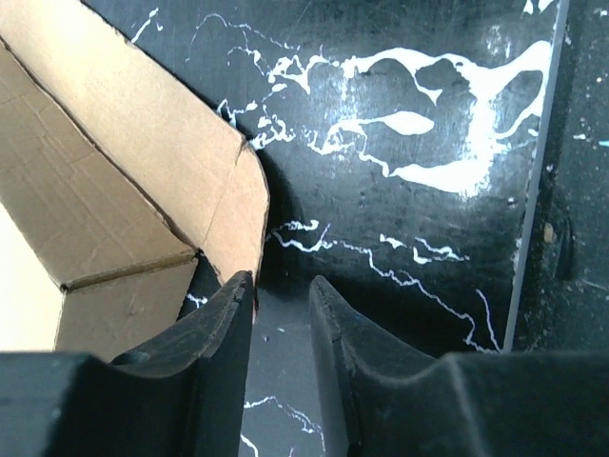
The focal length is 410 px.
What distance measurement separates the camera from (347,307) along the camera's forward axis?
107mm

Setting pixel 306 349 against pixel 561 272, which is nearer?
pixel 561 272

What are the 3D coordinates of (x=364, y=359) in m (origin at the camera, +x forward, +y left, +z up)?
(0.072, -0.011, -0.023)

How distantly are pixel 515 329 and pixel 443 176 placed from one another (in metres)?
0.053

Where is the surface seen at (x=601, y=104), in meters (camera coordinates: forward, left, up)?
(0.108, -0.076, 0.032)

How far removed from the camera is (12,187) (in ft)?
0.547

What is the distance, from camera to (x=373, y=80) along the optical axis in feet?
0.426

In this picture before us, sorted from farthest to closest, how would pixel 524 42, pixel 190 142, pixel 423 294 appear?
pixel 190 142, pixel 423 294, pixel 524 42

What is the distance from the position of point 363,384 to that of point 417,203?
8.6cm

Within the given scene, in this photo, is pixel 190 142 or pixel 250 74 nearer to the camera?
pixel 250 74

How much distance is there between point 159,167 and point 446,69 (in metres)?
0.133

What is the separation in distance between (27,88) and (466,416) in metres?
0.289

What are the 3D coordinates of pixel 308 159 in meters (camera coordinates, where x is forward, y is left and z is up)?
(0.148, -0.001, 0.025)

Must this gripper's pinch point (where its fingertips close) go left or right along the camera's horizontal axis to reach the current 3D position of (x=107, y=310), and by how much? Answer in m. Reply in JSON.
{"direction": "left", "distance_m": 0.069}

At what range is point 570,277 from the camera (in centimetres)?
11.8

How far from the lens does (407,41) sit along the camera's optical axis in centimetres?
12.2

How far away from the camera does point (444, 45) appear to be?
11.6 centimetres

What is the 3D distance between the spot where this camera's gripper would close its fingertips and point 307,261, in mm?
13

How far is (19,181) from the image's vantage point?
0.562ft

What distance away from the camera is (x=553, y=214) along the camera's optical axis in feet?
0.390

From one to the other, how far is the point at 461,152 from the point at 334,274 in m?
0.059

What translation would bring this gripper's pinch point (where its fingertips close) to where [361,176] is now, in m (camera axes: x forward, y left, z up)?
(-0.012, -0.027, 0.036)

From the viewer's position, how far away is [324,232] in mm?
148

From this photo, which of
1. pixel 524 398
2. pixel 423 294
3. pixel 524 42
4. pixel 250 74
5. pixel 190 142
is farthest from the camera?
pixel 190 142

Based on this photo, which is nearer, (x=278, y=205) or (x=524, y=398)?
(x=524, y=398)

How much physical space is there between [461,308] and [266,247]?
0.249 ft

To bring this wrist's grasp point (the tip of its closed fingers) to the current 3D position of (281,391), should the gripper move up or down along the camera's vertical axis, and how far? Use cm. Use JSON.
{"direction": "down", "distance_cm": 5.0}
